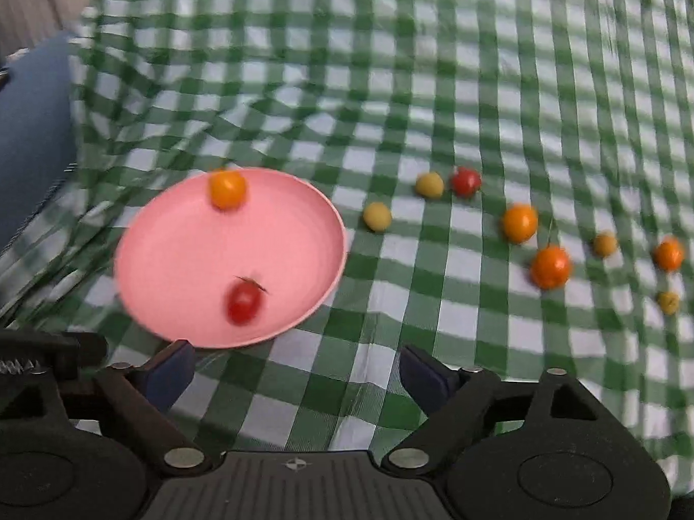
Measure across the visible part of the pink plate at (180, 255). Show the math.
True size ≈ 19.5 cm
Edge pixels: (115, 274), (346, 243)
Size in the image = sqrt((346 - 115)^2 + (274 - 243)^2) = 233 px
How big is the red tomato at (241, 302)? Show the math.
True size ≈ 3.5 cm
Edge pixels: (230, 320), (255, 282)
Size in the image = sqrt((255 - 230)^2 + (320 - 282)^2) = 45 px
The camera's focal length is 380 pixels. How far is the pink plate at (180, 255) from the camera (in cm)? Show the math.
Distance from the camera = focal length * true size / size in the image = 380 * 19.5 / 233 = 31.8 cm
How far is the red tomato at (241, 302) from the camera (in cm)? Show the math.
Distance from the camera = focal length * true size / size in the image = 380 * 3.5 / 45 = 29.6 cm
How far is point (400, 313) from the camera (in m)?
0.29
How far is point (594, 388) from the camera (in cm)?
21.9
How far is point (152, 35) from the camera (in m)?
0.47
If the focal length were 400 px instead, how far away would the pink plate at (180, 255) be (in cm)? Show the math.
Distance from the camera = focal length * true size / size in the image = 400 * 19.5 / 233 = 33.5 cm
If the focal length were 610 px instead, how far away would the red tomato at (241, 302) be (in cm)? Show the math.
Distance from the camera = focal length * true size / size in the image = 610 * 3.5 / 45 = 47.4 cm
